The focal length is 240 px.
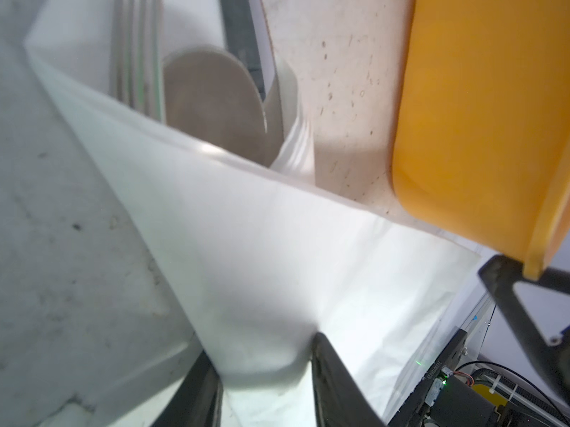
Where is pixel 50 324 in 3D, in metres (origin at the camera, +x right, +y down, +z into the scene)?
(-0.061, 0.027, 0.059)

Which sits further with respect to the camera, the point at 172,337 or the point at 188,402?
the point at 172,337

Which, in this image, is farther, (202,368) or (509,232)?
(509,232)

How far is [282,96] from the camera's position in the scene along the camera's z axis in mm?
77

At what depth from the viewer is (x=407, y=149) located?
4.96 inches

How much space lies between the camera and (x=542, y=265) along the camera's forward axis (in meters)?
0.105

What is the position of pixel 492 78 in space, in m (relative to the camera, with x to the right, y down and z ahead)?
(0.076, -0.047, 0.094)

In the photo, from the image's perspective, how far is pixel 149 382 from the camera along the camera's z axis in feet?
0.266

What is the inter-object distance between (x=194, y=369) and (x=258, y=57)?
90mm

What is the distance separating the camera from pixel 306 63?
0.083 m

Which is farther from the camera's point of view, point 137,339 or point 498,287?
point 498,287

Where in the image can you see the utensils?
(211, 104)

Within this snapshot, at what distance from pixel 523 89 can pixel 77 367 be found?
0.540ft

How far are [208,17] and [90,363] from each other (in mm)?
96

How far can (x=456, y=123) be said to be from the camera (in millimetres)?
107

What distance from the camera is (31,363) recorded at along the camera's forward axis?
0.058m

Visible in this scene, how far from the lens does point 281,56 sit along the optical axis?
0.250 feet

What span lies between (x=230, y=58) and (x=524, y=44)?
0.098 metres
